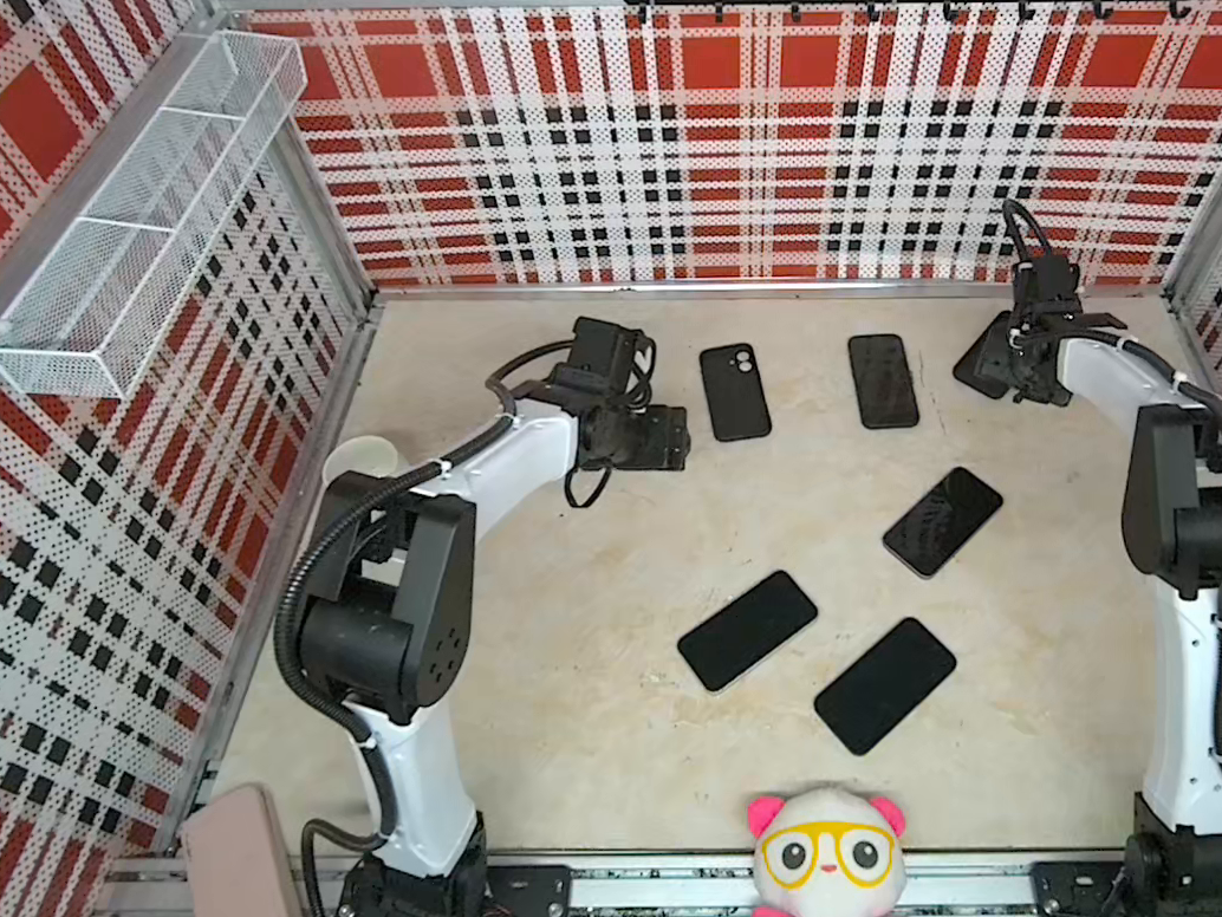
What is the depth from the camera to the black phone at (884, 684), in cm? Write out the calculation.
Edges: (835, 733), (932, 636)
True size ≈ 14.2 cm
Size in the image = √((932 − 835)² + (733 − 636)²) = 137 px
Focal length ≈ 870 px
Depth = focal length × true size ÷ size in the image = 870 × 14.2 ÷ 137 = 90.2 cm
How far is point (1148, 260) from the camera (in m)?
1.231
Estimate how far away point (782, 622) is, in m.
0.917
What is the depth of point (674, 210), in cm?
119.6
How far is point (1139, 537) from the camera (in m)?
0.650
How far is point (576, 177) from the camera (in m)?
1.143
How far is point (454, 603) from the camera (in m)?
0.522
